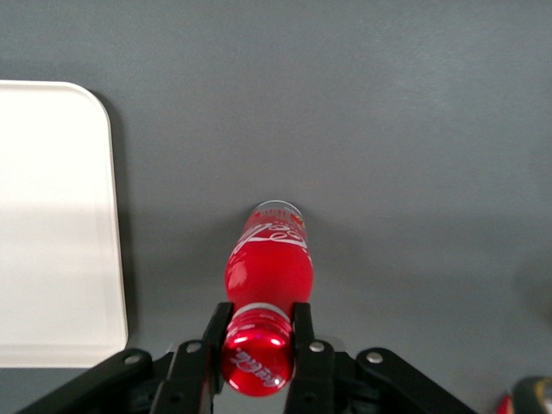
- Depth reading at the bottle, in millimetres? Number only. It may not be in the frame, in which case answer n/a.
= 175
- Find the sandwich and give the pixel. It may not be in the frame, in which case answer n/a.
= n/a
